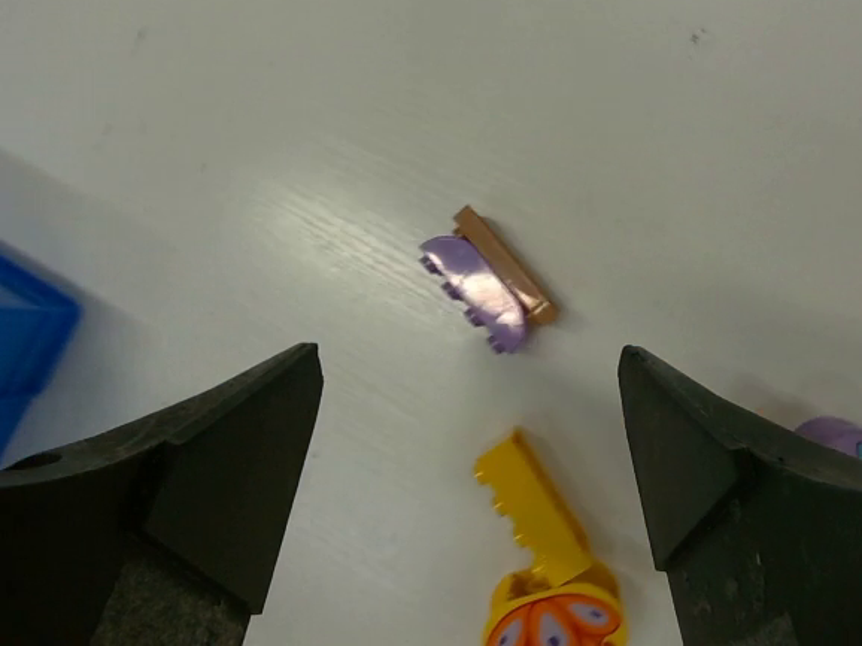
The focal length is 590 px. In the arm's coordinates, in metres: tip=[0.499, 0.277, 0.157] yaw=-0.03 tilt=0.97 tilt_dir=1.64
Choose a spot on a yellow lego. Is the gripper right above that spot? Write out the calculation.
Yellow lego: at (561, 601)
Where the gripper would land: (511, 349)
Offset right in the image ≈ 0.021 m
Offset up in the image ≈ -0.105 m
Image right, in the arm's axes = (cos(yaw), sin(yaw)) = (cos(-0.03), sin(-0.03)) = (1.000, -0.030)
Image up, in the arm's axes = (-sin(yaw), cos(yaw)) = (0.030, 1.000)
Move = offset right × image right + offset up × image up = 0.021 × (1.000, -0.030) + (-0.105) × (0.030, 1.000) = (0.018, -0.106) m
Goal = tip + move = (0.499, 0.277) + (0.018, -0.106) = (0.517, 0.171) m
Distance to move = √(0.018² + (-0.106)²) = 0.108 m
Lined up (within 0.02 m)? 0.108 ≥ 0.02, so no
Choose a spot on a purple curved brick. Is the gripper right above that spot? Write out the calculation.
Purple curved brick: at (452, 258)
Where the gripper would land: (511, 349)
Offset right in the image ≈ -0.026 m
Offset up in the image ≈ 0.039 m
Image right, in the arm's axes = (cos(yaw), sin(yaw)) = (cos(-0.03), sin(-0.03)) = (1.000, -0.030)
Image up, in the arm's axes = (-sin(yaw), cos(yaw)) = (0.030, 1.000)
Move = offset right × image right + offset up × image up = -0.026 × (1.000, -0.030) + 0.039 × (0.030, 1.000) = (-0.025, 0.040) m
Goal = tip + move = (0.499, 0.277) + (-0.025, 0.040) = (0.474, 0.317) m
Distance to move = √((-0.025)² + 0.040²) = 0.047 m
Lined up (within 0.02 m)? 0.047 ≥ 0.02, so no
